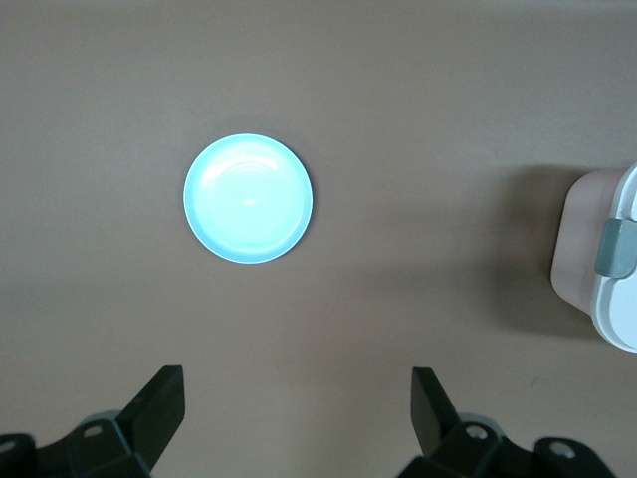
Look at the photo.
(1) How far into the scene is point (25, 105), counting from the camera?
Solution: Point (25, 105) sits about 55.6 cm away.
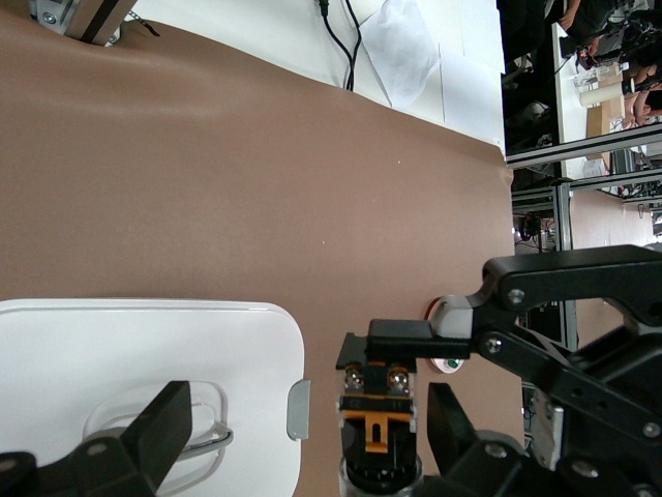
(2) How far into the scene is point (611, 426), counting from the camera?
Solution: Point (611, 426) sits about 17.1 cm away.
